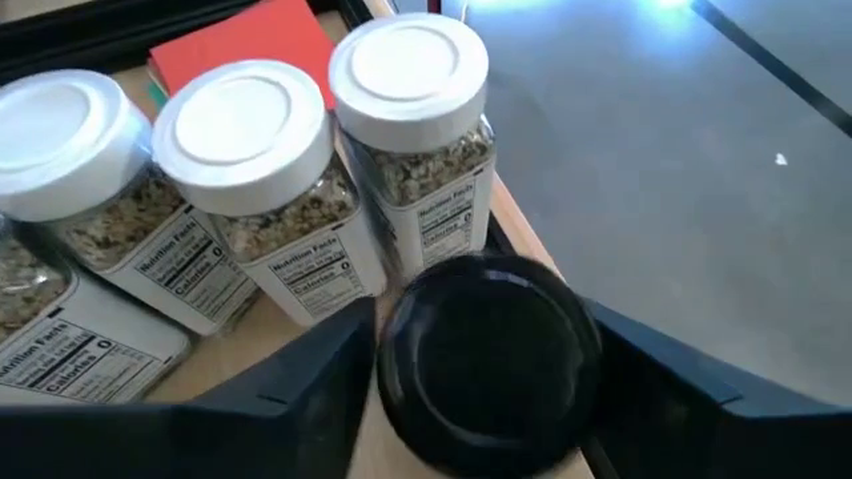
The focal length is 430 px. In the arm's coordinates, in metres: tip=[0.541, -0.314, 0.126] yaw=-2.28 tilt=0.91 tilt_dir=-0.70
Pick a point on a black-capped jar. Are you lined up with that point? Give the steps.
Black-capped jar: pixel (486, 359)
Where the gripper would land if lowered vertically: (475, 314)
Gap right in the image ≈ 0.000 m
Gap up in the image ≈ -0.018 m
Image right, in the arm's axes = (cos(yaw), sin(yaw)) = (cos(-2.28), sin(-2.28)) = (-0.651, -0.759)
Image up, in the arm's axes = (-sin(yaw), cos(yaw)) = (0.759, -0.651)
Move = gap right × image right + gap up × image up = 0.000 × (-0.651, -0.759) + (-0.018) × (0.759, -0.651) = (-0.014, 0.012) m
Target = tip + move = (0.541, -0.314) + (-0.014, 0.012) = (0.527, -0.302) m
Length of the move = √((-0.014)² + 0.012²) = 0.018 m
Lined up (within 0.02 m)? 0.018 < 0.02, so yes
